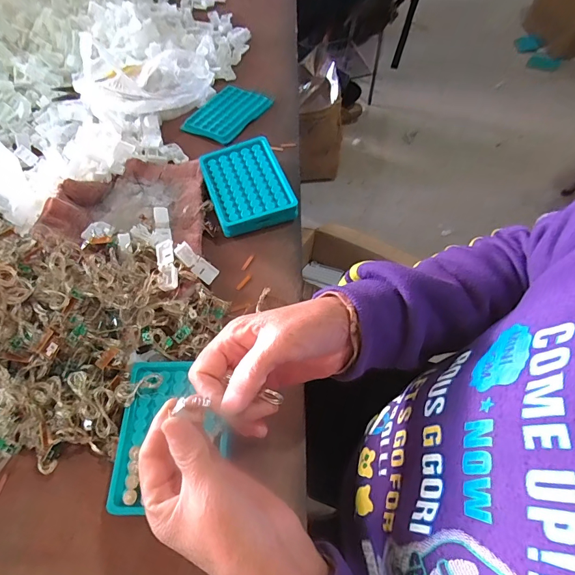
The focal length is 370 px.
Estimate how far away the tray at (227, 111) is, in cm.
59.6
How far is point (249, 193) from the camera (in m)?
0.47
